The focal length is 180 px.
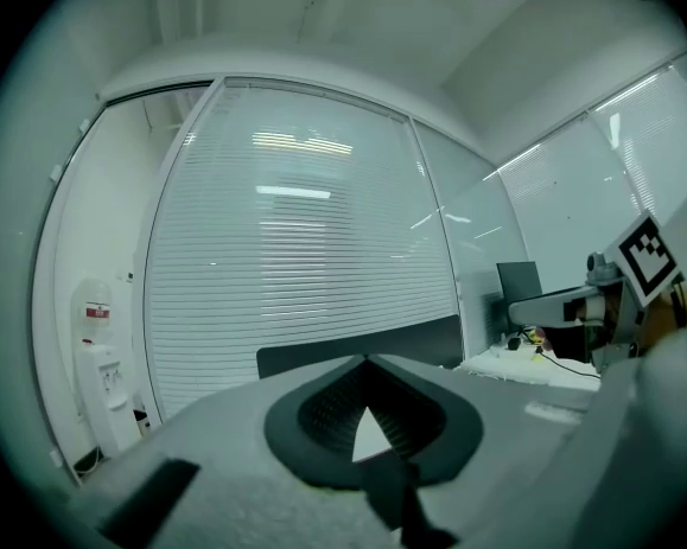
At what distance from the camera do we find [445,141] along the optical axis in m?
1.09

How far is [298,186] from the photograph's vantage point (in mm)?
626

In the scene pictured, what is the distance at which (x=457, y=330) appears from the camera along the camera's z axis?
68.8 cm

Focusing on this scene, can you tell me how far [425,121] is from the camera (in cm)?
102.4

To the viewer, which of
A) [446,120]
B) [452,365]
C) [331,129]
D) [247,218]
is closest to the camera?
[247,218]

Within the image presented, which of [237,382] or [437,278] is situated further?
[437,278]

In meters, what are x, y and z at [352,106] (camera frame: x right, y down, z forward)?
(0.035, -1.023, 0.841)

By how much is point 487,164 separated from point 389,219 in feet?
5.34

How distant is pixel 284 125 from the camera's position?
0.67 metres

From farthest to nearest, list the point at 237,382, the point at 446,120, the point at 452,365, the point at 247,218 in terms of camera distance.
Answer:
the point at 446,120 > the point at 452,365 > the point at 247,218 > the point at 237,382

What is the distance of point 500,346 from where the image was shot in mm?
717

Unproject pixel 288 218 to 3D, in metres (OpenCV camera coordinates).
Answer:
(-0.189, -0.191, 0.592)

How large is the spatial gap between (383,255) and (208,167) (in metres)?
0.76

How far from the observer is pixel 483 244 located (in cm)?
94.0

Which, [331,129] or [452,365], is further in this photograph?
[331,129]

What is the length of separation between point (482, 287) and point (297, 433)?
1145 millimetres

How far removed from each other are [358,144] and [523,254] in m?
1.71

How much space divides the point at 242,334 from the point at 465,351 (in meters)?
0.92

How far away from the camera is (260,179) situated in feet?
1.92

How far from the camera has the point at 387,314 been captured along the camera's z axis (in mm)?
635

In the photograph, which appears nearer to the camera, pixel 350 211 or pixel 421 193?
pixel 350 211

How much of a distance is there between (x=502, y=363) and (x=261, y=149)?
4.201 ft

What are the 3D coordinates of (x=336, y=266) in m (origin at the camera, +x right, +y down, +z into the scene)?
(-0.025, -0.028, 0.612)
